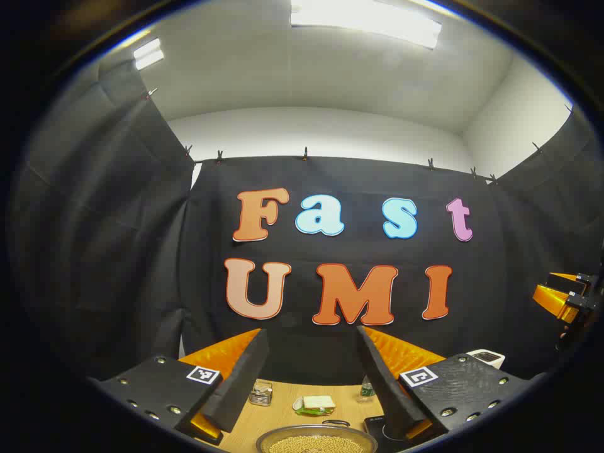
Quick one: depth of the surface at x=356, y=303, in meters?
0.682 meters.
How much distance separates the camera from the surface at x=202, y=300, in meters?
0.740 meters.
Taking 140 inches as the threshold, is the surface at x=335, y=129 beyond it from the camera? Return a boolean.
False
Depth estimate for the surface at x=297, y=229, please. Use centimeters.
80.4 centimeters.
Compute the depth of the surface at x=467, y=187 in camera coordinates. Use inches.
31.0 inches.
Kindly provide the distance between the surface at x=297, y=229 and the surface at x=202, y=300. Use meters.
0.553 meters.
